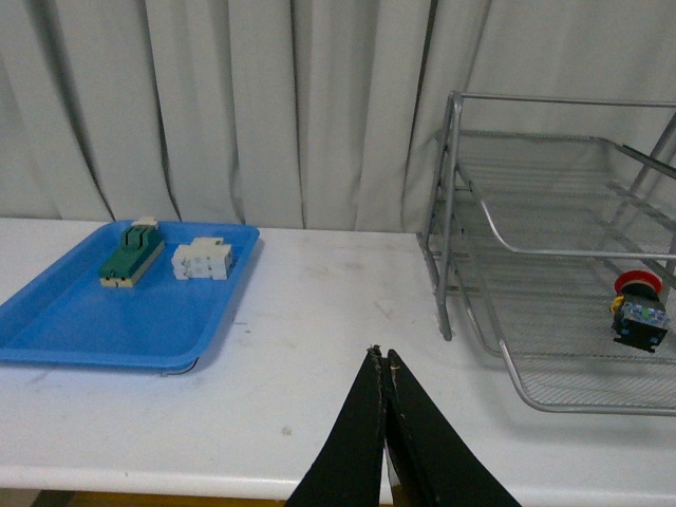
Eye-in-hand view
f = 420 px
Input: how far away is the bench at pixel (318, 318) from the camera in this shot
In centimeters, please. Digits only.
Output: 54.1
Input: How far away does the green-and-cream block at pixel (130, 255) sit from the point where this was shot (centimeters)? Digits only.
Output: 60.9
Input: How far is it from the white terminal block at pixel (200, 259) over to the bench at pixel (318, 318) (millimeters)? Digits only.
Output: 195
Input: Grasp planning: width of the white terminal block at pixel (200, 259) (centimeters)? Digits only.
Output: 8.3
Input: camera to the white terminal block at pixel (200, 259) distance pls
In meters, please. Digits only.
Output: 0.598
